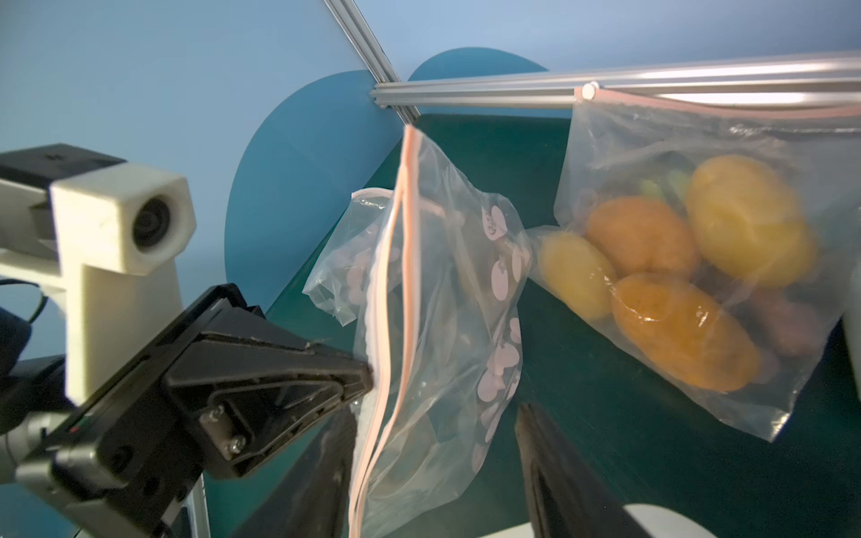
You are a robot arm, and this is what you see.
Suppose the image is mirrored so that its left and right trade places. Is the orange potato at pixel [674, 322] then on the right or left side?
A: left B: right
A: left
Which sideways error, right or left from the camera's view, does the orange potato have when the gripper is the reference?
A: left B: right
B: right
